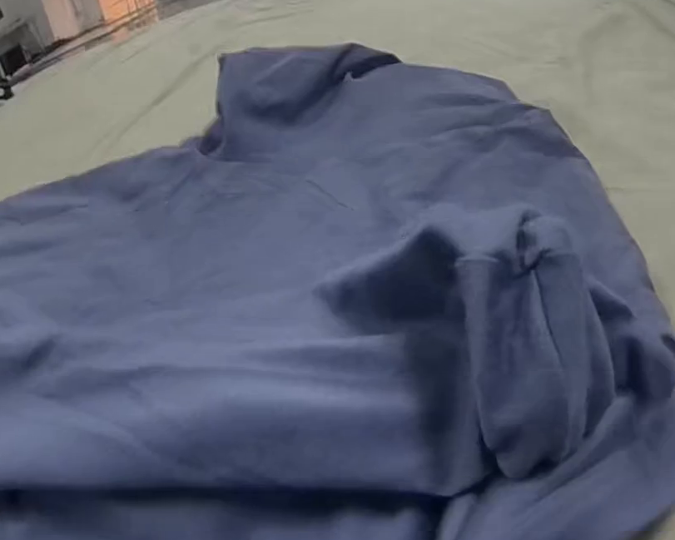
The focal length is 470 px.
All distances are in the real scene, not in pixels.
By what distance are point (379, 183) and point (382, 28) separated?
1.028ft

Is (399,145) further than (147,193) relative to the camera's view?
No

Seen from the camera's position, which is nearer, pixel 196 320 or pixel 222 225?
pixel 196 320

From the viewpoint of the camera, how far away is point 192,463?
120 mm

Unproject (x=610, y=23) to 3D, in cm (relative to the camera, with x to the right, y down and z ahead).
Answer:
(25.5, -27.5, 40.3)

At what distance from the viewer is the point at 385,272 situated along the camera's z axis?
134 millimetres

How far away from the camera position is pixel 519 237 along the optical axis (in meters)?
0.11

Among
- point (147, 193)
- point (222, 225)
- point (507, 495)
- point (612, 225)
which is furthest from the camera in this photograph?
point (147, 193)

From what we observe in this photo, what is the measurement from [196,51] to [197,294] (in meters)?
0.47

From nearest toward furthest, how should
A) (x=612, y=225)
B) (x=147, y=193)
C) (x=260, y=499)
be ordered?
1. (x=260, y=499)
2. (x=612, y=225)
3. (x=147, y=193)

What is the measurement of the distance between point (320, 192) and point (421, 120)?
0.227ft

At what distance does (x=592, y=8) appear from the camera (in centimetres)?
45.6

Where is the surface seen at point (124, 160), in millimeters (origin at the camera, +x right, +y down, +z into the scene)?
(-154, -81, 322)

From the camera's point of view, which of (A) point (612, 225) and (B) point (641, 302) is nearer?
(B) point (641, 302)

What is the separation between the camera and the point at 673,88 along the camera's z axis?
10.74 inches

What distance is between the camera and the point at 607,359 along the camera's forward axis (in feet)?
0.33

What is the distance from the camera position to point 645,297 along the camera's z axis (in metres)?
0.13

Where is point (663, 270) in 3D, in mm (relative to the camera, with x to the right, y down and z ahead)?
(125, -5, 155)

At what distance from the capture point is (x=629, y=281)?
0.443ft

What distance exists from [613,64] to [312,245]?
0.29 m

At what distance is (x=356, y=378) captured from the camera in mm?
125

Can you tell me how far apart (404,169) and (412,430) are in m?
0.14
